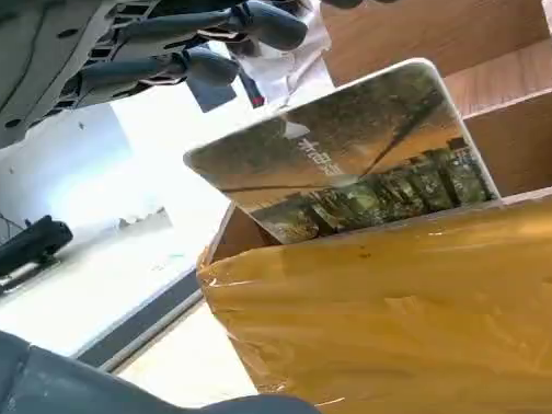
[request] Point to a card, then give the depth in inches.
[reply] (348,153), 3.6 in
